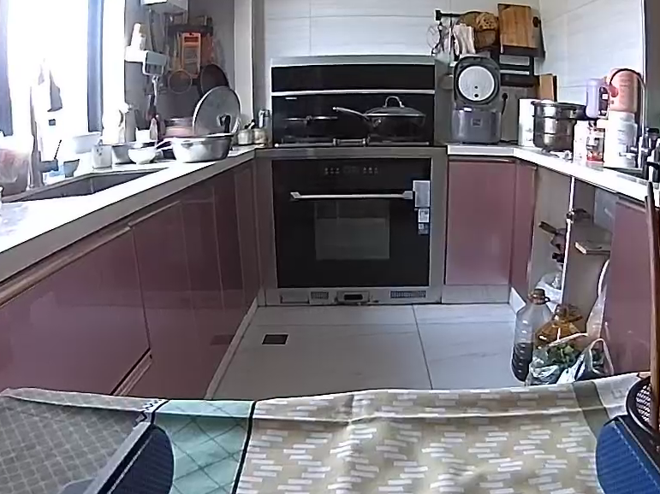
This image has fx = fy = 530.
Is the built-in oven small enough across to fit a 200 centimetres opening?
yes

